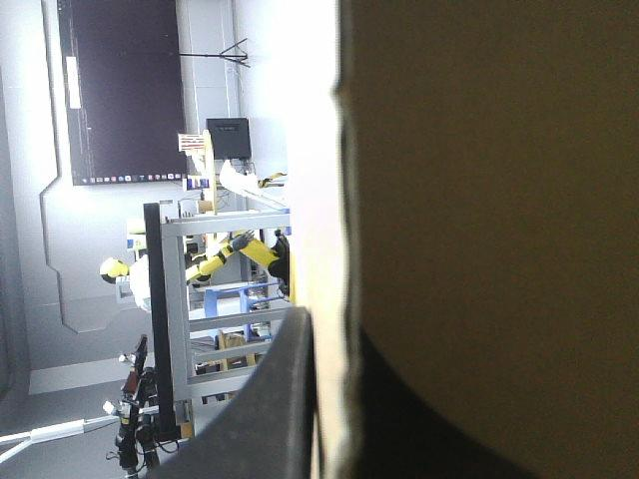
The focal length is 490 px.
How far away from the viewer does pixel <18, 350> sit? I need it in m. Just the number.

4.40

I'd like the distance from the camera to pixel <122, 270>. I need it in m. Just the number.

4.03

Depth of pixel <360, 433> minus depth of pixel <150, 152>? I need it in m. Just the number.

-4.52

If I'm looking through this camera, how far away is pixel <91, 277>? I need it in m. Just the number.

4.56

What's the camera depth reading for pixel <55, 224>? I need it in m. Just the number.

4.44

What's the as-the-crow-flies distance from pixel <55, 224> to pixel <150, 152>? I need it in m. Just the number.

1.04

